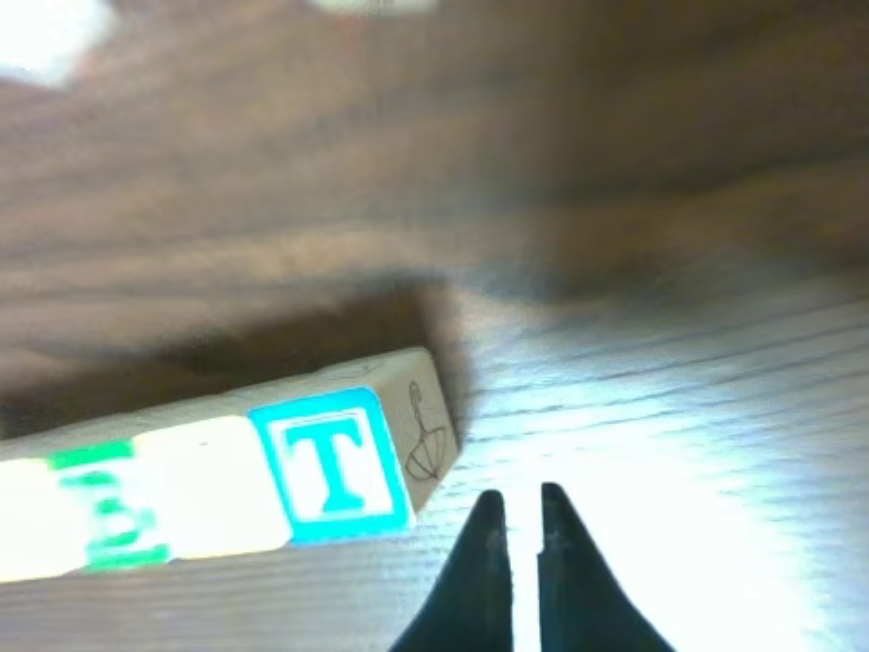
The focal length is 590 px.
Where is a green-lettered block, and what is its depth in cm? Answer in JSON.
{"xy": [102, 479], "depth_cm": 13.3}
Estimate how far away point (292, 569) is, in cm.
16.3
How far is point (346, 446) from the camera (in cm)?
11.6
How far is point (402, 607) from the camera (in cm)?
15.7
